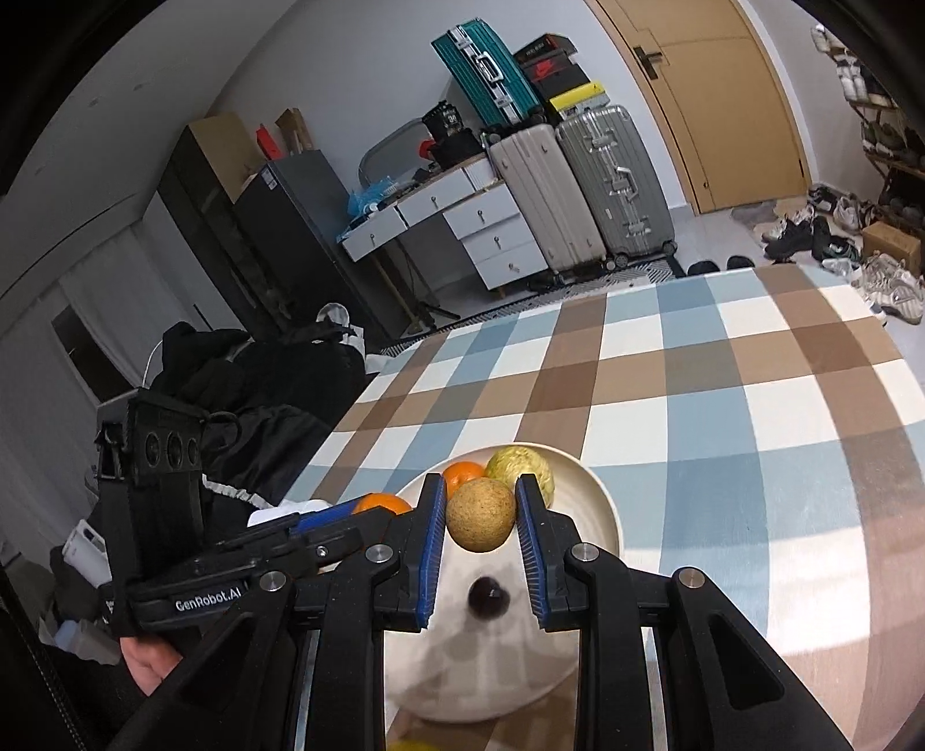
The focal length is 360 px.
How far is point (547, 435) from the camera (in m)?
0.301
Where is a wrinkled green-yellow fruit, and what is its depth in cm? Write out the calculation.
Pixel: (509, 463)
Opposite edges: (492, 457), (554, 484)
Span in pixels = √((554 - 492)² + (484 - 457)²) = 68 px
True span ≈ 4.5 cm
Depth = focal length × true span / span in pixels = 360 × 4.5 / 68 = 23.8 cm
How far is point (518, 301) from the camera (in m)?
1.856
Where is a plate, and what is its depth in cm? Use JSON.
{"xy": [467, 668], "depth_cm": 16.9}
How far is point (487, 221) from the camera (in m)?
1.625
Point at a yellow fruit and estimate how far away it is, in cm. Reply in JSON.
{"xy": [480, 509], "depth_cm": 11.7}
